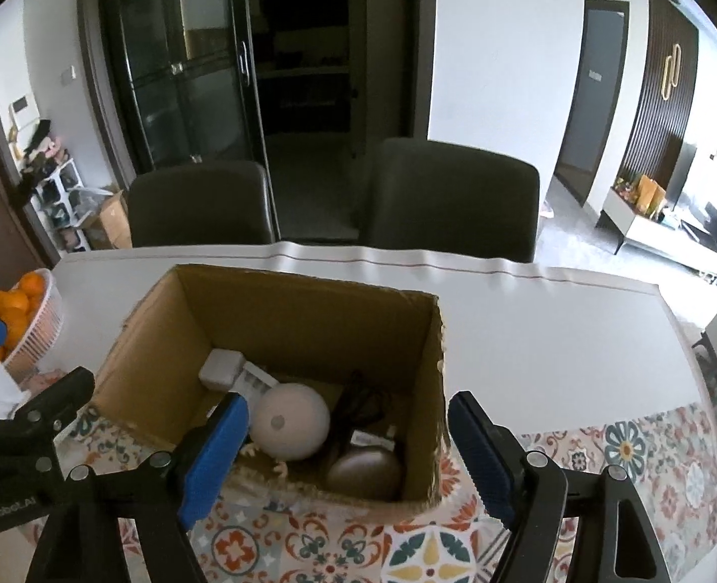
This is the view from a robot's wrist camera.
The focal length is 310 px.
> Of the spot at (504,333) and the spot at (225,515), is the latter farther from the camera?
No.
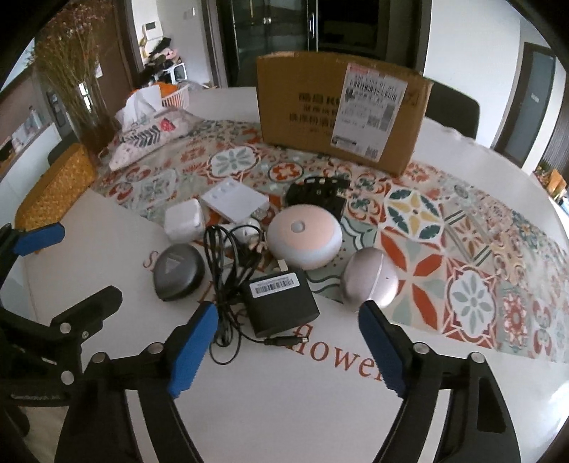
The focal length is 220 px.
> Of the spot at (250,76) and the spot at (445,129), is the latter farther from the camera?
No.
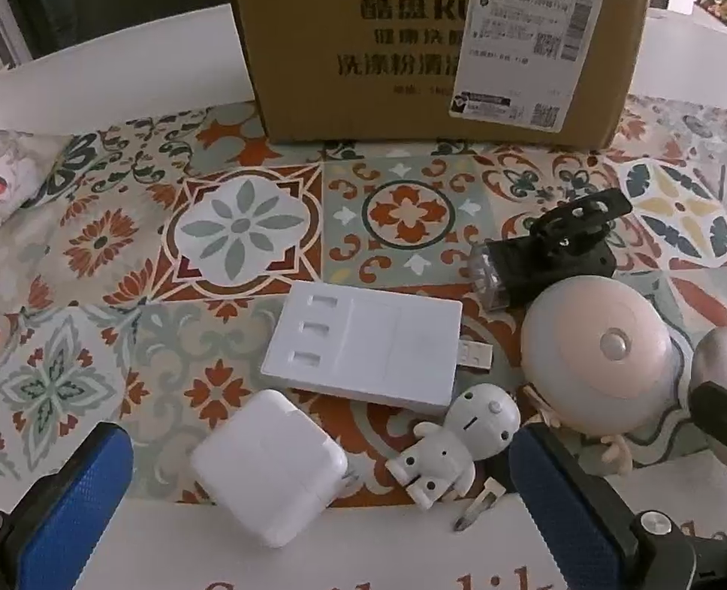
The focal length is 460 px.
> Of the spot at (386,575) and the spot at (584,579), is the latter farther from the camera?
No.
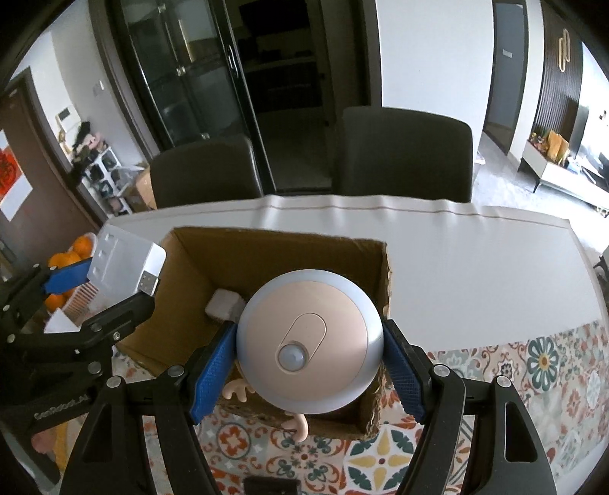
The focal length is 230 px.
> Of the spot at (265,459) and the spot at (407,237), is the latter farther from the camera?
Yes.
